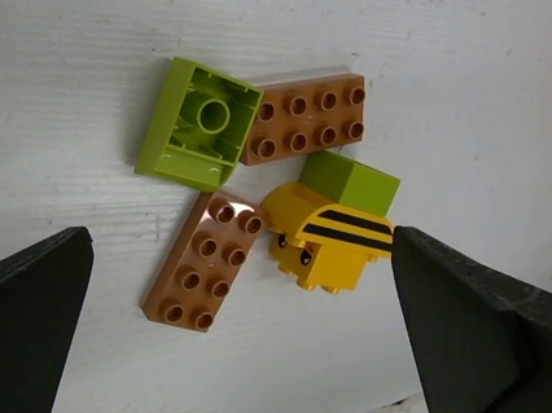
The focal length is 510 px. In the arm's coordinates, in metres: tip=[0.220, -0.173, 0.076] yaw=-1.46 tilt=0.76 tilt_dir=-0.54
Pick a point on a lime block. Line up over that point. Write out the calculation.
Lime block: at (351, 180)
Spot straight below the gripper: (169, 186)
Offset right in the image ≈ 0.076 m
Offset up in the image ≈ -0.004 m
Image right, in the arm's axes = (cos(yaw), sin(yaw)) = (cos(-1.46), sin(-1.46)) = (0.111, -0.994)
Image up, in the arm's axes = (-sin(yaw), cos(yaw)) = (0.994, 0.111)
Move = offset right * image right + offset up * image up = 0.076 * (0.111, -0.994) + (-0.004) * (0.994, 0.111) = (0.004, -0.076) m
Target = tip + move = (0.220, -0.173) + (0.004, -0.076) = (0.224, -0.249) m
Distance to move = sqrt(0.004^2 + (-0.076)^2) = 0.076 m
Already lined up (within 0.02 m)? 0.076 >= 0.02, so no
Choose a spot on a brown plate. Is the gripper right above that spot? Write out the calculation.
Brown plate: at (206, 260)
Spot straight below the gripper: (169, 186)
Offset right in the image ≈ 0.017 m
Offset up in the image ≈ -0.038 m
Image right, in the arm's axes = (cos(yaw), sin(yaw)) = (cos(-1.46), sin(-1.46)) = (0.111, -0.994)
Image up, in the arm's axes = (-sin(yaw), cos(yaw)) = (0.994, 0.111)
Move = offset right * image right + offset up * image up = 0.017 * (0.111, -0.994) + (-0.038) * (0.994, 0.111) = (-0.036, -0.021) m
Target = tip + move = (0.220, -0.173) + (-0.036, -0.021) = (0.184, -0.194) m
Distance to move = sqrt((-0.036)^2 + (-0.021)^2) = 0.042 m
Lined up (within 0.02 m)? 0.042 >= 0.02, so no
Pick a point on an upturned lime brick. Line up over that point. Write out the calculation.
Upturned lime brick: at (200, 122)
Spot straight below the gripper: (169, 186)
Offset right in the image ≈ 0.010 m
Offset up in the image ≈ 0.026 m
Image right, in the arm's axes = (cos(yaw), sin(yaw)) = (cos(-1.46), sin(-1.46)) = (0.111, -0.994)
Image up, in the arm's axes = (-sin(yaw), cos(yaw)) = (0.994, 0.111)
Move = offset right * image right + offset up * image up = 0.010 * (0.111, -0.994) + 0.026 * (0.994, 0.111) = (0.027, -0.007) m
Target = tip + move = (0.220, -0.173) + (0.027, -0.007) = (0.247, -0.180) m
Distance to move = sqrt(0.027^2 + (-0.007)^2) = 0.028 m
Already lined up (within 0.02 m)? 0.028 >= 0.02, so no
